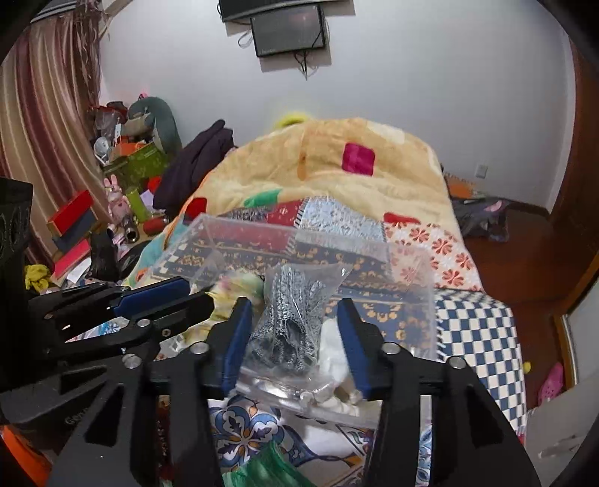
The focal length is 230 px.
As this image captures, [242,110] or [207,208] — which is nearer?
[207,208]

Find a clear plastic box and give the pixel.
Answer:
[412,277]

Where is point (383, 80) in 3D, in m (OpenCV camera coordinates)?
(0.512, -0.945, 0.974)

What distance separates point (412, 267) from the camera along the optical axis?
0.686 feet

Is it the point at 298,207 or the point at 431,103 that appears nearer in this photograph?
the point at 298,207

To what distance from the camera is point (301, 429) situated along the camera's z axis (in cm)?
15.1

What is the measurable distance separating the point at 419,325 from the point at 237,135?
1591 mm

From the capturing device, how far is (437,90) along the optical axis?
902 mm

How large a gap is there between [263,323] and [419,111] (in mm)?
1450

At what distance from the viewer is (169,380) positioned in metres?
0.061

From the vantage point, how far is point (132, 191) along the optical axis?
2.786 feet

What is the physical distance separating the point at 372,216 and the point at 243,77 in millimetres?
1292

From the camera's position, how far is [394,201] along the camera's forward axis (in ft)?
1.586

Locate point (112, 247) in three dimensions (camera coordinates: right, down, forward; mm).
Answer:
(-656, -3, 654)

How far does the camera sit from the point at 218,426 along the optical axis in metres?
0.153

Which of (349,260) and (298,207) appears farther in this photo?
(298,207)

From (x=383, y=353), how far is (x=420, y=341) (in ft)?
0.345

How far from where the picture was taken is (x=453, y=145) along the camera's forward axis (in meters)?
1.094

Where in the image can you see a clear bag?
[296,318]
